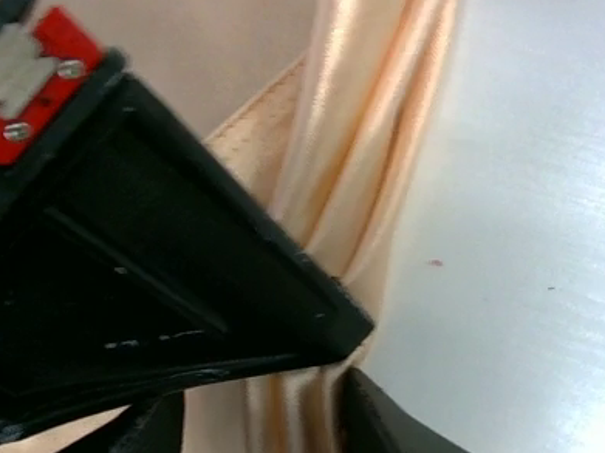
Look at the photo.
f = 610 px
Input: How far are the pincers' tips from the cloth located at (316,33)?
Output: Roughly 3.3 inches.
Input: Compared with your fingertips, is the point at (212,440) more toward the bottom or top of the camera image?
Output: Bottom.
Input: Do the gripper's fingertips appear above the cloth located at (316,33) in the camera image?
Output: No.
